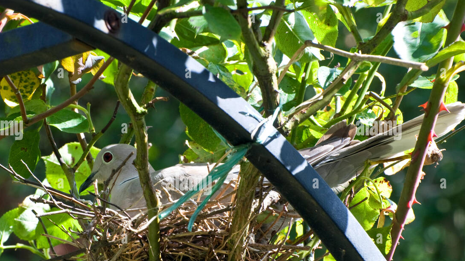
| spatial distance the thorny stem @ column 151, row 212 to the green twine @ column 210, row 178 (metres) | 0.075 |
